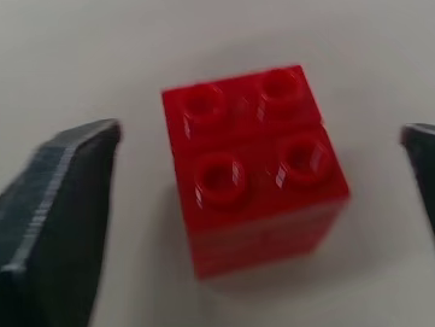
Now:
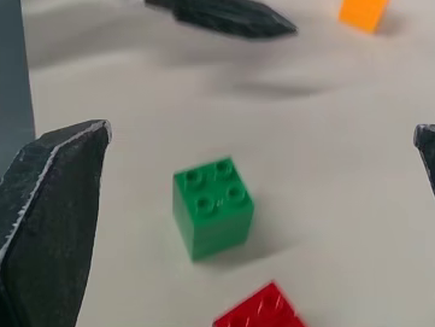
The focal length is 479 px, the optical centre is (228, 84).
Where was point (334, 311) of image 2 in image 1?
out of view
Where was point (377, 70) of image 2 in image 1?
out of view
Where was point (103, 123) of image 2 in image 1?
on the gripper
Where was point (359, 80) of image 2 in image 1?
out of view
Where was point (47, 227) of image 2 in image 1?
on the gripper
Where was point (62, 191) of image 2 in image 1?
on the gripper
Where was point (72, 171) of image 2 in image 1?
on the gripper
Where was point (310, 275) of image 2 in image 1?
out of view
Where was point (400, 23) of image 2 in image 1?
out of view
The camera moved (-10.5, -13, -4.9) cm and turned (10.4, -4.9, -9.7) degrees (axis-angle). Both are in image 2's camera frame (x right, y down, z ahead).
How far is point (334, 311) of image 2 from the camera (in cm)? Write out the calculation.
Same point in image 1: out of view, so can't triangulate
Estimated depth ≈ 22.6 cm
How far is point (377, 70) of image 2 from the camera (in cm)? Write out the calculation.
Same point in image 1: out of view, so can't triangulate
Estimated depth ≈ 34.7 cm
